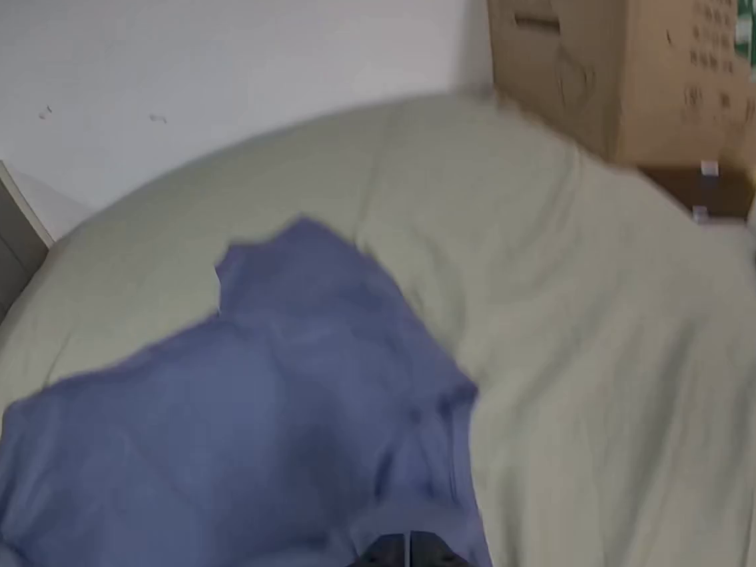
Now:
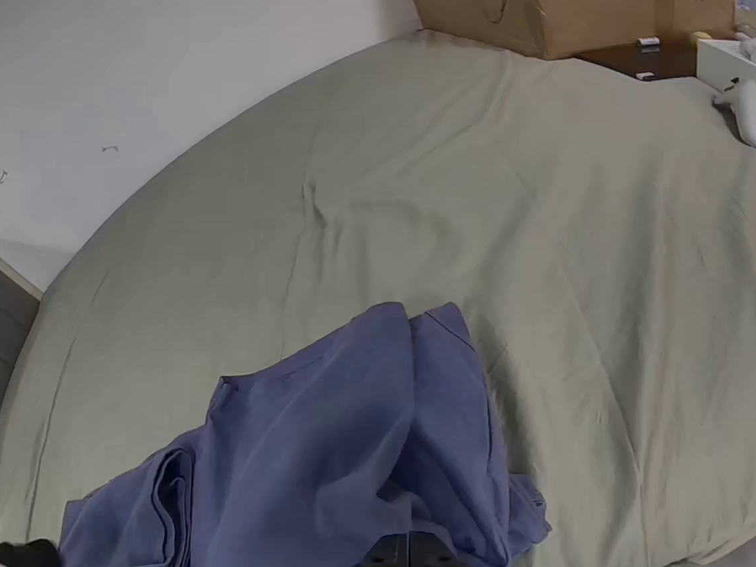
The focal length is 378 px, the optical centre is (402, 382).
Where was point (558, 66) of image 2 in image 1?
[621, 178]
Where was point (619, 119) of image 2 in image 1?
[669, 263]
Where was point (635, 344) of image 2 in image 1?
[632, 515]
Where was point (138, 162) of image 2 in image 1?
[180, 140]
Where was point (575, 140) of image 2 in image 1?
[625, 279]
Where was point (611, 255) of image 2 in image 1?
[632, 421]
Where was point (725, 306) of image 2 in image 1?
[715, 490]
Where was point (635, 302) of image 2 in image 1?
[642, 474]
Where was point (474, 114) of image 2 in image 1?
[534, 218]
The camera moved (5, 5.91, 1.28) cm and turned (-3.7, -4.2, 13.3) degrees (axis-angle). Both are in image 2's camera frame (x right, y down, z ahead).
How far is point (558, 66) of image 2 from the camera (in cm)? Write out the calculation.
In image 1: (621, 178)
Lens distortion: too large to triangulate
Estimated depth: about 39.5 cm
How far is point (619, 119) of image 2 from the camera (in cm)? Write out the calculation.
In image 1: (669, 263)
Lens distortion: too large to triangulate
Estimated depth: about 29.7 cm
